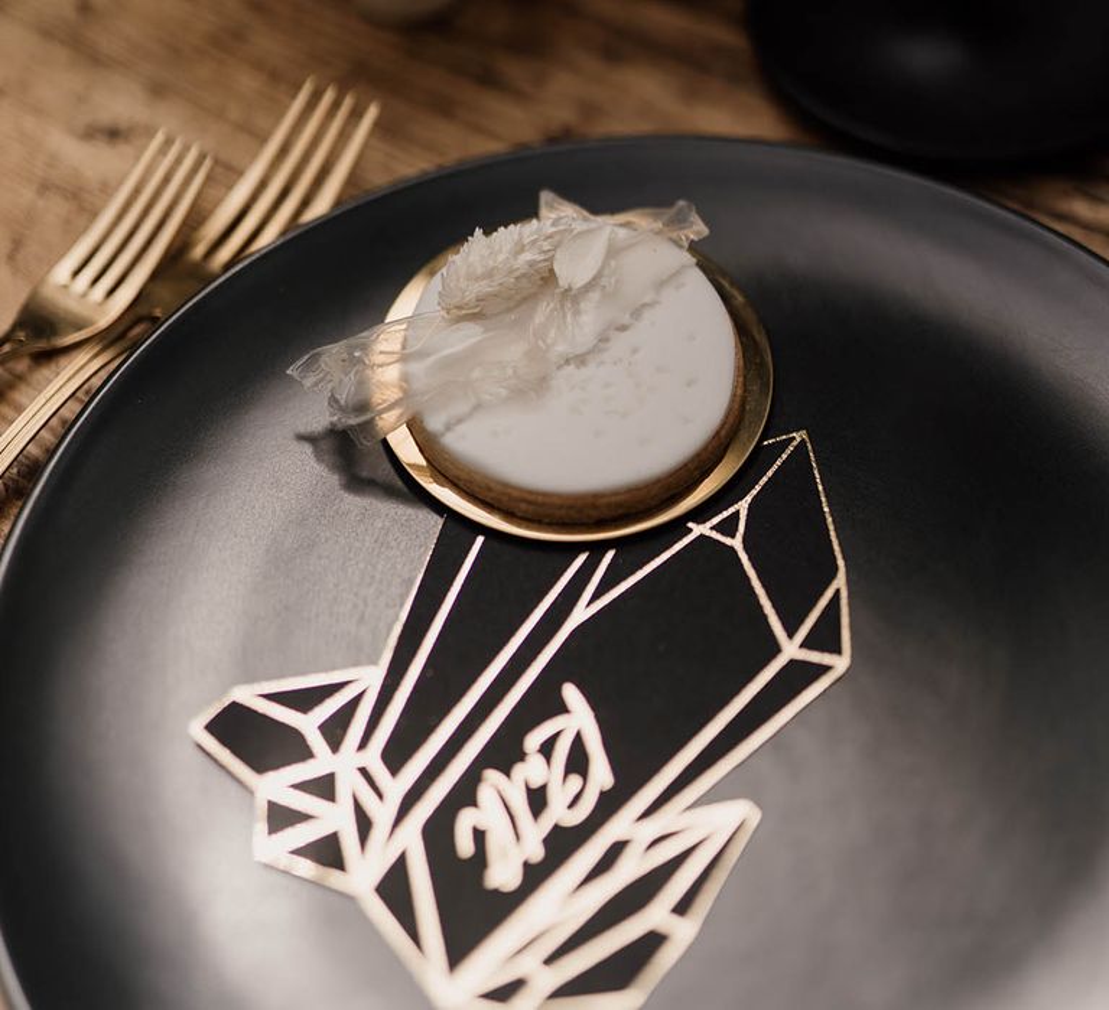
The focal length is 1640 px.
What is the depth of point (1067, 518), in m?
0.296
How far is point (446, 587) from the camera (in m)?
0.298
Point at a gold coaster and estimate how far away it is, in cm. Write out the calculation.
Pixel: (637, 521)
Endpoints: (406, 469), (770, 394)
Span in the image = √((770 - 406)² + (469 - 394)²) = 372 px
Physical span ≈ 7.0 cm
Depth = focal length · physical span / span in the image = 1640 · 7.0 / 372 = 30.9 cm
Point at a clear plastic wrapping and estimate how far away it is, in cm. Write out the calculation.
Pixel: (497, 318)
Endpoints: (329, 407), (693, 211)
Span in the image = √((693 - 329)² + (407 - 211)²) = 413 px
Physical span ≈ 7.9 cm
Depth = focal length · physical span / span in the image = 1640 · 7.9 / 413 = 31.4 cm
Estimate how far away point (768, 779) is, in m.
0.279
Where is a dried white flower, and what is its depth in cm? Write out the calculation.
Pixel: (500, 267)
Endpoints: (439, 306), (571, 224)
Span in the image = √((571 - 439)² + (306 - 224)²) = 155 px
Physical span ≈ 2.9 cm
Depth = focal length · physical span / span in the image = 1640 · 2.9 / 155 = 30.7 cm
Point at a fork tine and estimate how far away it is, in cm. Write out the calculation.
Pixel: (272, 186)
Endpoints: (217, 269), (335, 88)
Span in the image = √((335 - 217)² + (269 - 88)²) = 216 px
Physical span ≈ 4.7 cm
Depth = focal length · physical span / span in the image = 1640 · 4.7 / 216 = 35.7 cm
